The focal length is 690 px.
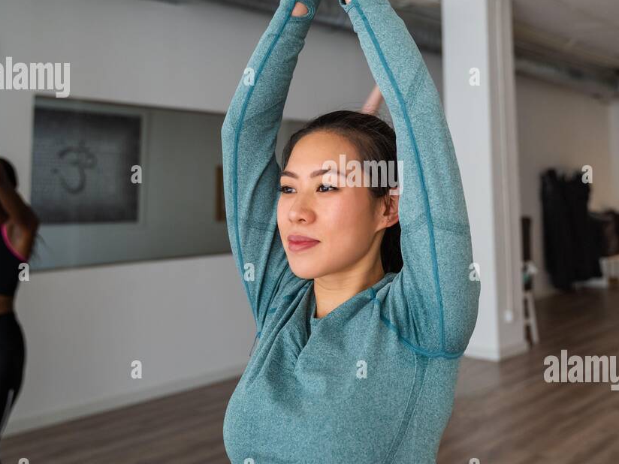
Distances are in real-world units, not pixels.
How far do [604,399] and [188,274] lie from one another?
9.26 feet

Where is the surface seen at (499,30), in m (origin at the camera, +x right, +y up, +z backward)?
(1.41, 1.50, -5.02)

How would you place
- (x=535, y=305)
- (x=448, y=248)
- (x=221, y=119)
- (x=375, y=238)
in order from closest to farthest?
(x=448, y=248), (x=375, y=238), (x=221, y=119), (x=535, y=305)

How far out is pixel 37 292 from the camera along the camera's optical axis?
407 cm

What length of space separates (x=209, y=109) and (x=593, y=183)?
604 centimetres

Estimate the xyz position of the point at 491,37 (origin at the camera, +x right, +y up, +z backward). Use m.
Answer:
(1.38, 1.48, -5.13)

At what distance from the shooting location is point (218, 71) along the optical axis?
15.6ft

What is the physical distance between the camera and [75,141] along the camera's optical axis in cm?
427

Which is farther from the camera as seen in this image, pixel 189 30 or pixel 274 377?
pixel 189 30

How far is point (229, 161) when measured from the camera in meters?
0.86

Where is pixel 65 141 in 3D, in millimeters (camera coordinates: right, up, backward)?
(-1442, 541, -4226)

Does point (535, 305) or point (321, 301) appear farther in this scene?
point (535, 305)

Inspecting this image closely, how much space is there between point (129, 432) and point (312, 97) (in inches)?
104

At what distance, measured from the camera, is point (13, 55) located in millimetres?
3931

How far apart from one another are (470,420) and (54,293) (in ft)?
8.15

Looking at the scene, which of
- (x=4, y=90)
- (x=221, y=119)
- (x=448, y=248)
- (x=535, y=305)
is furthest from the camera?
(x=535, y=305)

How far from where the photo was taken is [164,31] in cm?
451

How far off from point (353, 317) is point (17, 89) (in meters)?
3.75

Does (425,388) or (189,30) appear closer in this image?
(425,388)

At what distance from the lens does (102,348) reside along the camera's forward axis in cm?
433

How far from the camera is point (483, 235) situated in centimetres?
512

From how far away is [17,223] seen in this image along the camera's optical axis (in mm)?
2777

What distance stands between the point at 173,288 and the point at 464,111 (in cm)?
250
